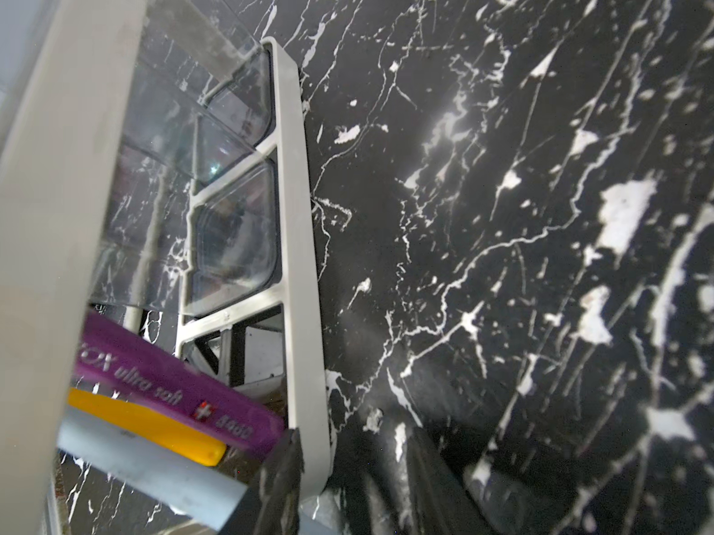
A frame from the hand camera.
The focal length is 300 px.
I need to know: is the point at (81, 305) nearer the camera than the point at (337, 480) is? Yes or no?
Yes.
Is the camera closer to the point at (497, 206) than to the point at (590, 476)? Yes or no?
No.
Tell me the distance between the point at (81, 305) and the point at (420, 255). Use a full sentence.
The point at (420, 255) lies at a distance from the point at (81, 305) of about 9.5cm.
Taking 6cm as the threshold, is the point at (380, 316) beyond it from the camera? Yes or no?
Yes.
